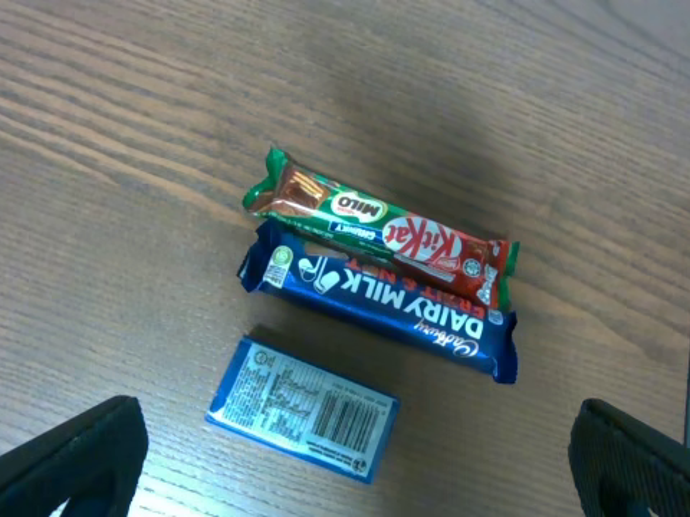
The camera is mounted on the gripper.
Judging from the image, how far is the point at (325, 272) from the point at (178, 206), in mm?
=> About 83 mm.
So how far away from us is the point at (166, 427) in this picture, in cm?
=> About 21.1 cm.
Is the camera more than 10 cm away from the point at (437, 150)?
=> Yes.
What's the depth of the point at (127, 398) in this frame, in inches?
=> About 3.6 in.
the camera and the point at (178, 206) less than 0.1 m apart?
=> No.
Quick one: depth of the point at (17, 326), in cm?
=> About 21.2 cm.
